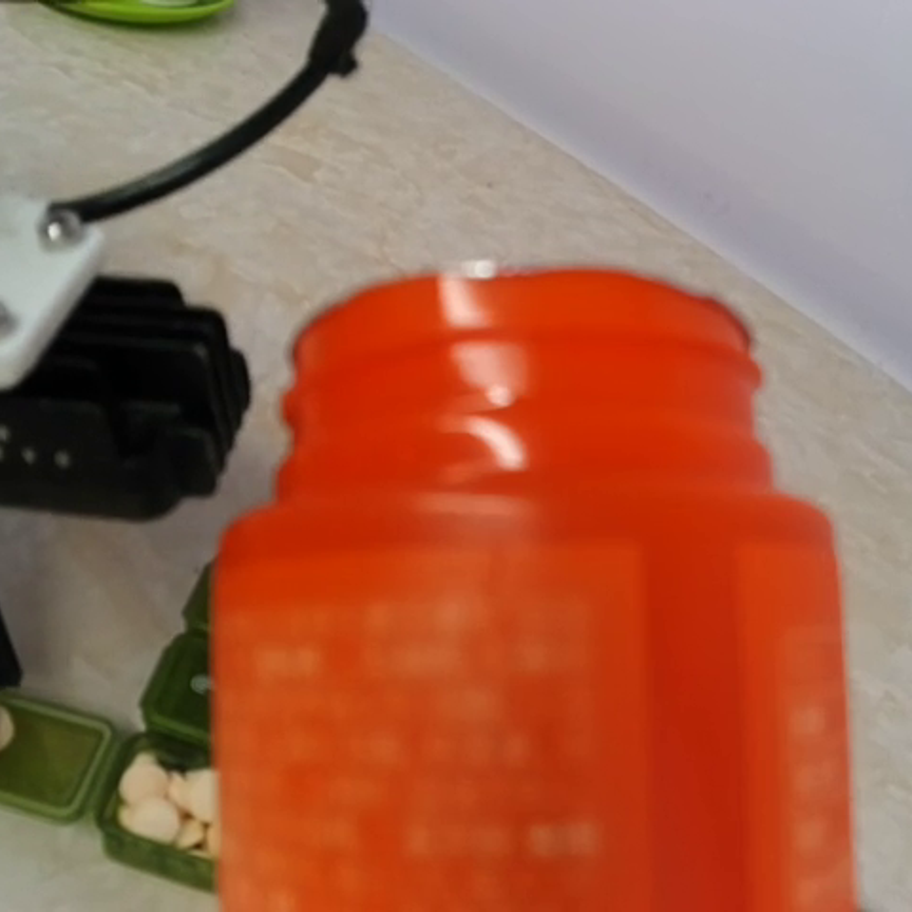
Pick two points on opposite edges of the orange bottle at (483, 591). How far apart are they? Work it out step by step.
Physical size ≈ 4.6 cm
Edge pixels: (217, 591), (836, 591)
Size in pixels = 836 - 217 = 619 px
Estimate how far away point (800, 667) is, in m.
0.063
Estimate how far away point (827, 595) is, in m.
0.068
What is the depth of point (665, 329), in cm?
6.9
